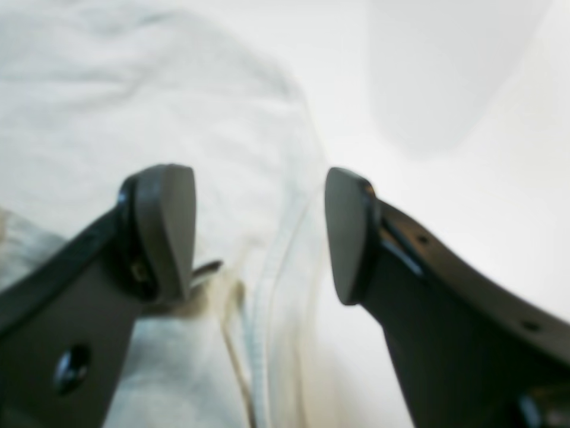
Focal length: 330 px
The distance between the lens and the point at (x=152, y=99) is 0.216 metres.
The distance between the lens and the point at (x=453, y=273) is 0.069 metres.
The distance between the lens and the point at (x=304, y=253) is 0.193 metres.
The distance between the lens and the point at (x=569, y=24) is 0.289 metres.
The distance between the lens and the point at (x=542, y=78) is 0.264 metres.
